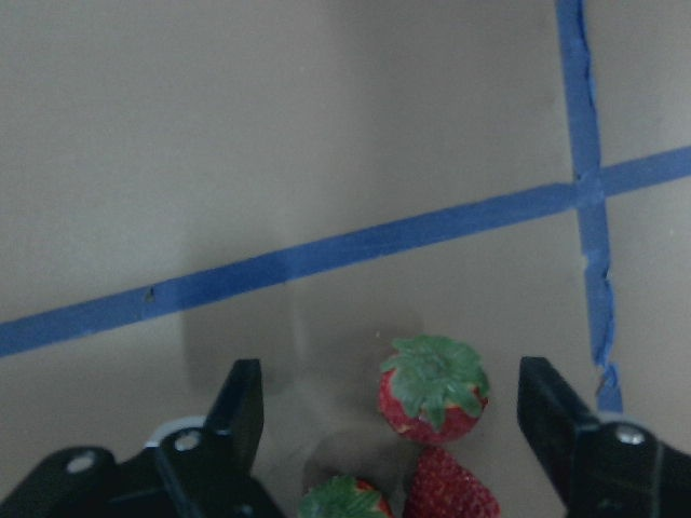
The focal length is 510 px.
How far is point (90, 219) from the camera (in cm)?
13.8
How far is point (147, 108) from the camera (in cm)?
13.4
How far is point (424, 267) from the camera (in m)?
0.16
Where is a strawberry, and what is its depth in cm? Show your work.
Location: (433, 387)
Opposite edges: (429, 444), (439, 336)
Size in the image = √((439 - 429)² + (444 - 336)²) = 108 px
True size ≈ 3.0 cm
Distance = focal length × true size / size in the image = 510 × 3.0 / 108 = 14.2 cm
